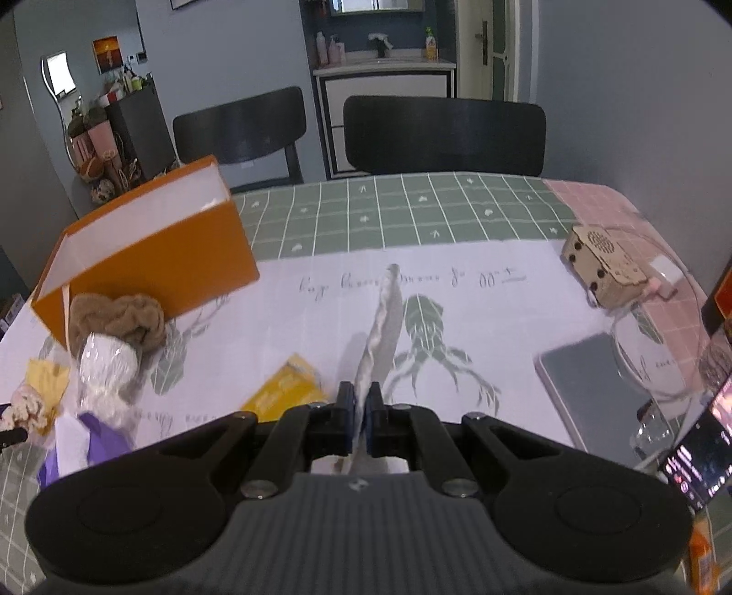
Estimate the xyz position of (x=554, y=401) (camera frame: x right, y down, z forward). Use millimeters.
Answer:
(173, 83, 264)

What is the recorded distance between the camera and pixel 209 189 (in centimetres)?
49.8

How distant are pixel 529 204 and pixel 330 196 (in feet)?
1.071

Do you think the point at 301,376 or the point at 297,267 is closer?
the point at 301,376

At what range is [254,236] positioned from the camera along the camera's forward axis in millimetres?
489

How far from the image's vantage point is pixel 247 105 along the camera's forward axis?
0.814 m

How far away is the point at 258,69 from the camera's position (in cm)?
141.4

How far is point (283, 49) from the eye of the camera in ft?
4.403

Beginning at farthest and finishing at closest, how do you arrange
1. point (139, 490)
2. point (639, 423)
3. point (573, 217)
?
point (573, 217), point (639, 423), point (139, 490)

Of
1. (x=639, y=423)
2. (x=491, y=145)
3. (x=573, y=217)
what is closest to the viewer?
(x=639, y=423)

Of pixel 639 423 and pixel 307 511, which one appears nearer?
pixel 307 511

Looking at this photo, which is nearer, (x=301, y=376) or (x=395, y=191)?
(x=301, y=376)

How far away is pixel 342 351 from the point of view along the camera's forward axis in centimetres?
32.9

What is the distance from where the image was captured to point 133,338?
295 millimetres

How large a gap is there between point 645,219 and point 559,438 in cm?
50.6

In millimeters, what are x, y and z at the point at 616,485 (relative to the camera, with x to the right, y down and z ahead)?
(50, 35, 46)

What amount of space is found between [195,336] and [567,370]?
15.49 inches

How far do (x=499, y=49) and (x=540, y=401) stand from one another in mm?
1596

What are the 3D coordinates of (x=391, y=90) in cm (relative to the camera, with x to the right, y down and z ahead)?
(16.5, -118.0, 158.7)

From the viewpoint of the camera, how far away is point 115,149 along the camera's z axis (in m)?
2.074

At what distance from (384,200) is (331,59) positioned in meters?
1.859

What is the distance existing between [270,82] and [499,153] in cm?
147.0

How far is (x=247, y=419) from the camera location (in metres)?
0.087
